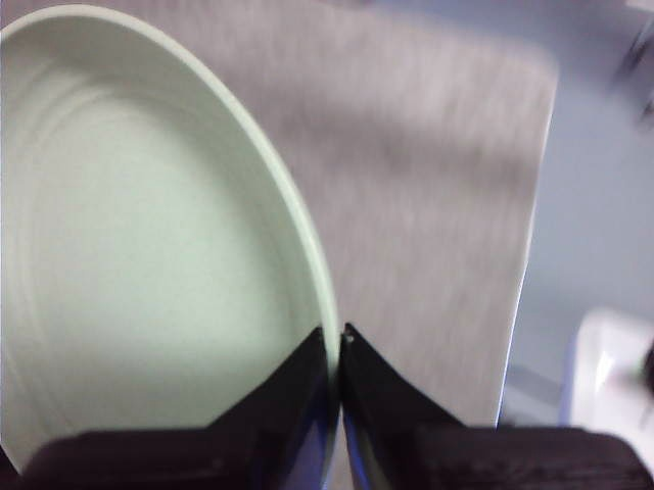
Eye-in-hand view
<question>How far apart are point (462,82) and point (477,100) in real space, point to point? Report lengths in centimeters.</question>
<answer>approximately 4.5 centimeters</answer>
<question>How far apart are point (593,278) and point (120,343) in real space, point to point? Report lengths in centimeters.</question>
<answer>approximately 135.4 centimeters</answer>
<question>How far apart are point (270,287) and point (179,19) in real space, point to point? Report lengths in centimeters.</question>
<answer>approximately 67.4 centimeters</answer>
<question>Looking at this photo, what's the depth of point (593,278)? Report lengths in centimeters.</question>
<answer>approximately 128.2 centimeters</answer>
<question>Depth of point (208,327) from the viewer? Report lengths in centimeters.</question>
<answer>approximately 17.1 centimeters</answer>
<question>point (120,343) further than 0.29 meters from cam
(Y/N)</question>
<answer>N</answer>
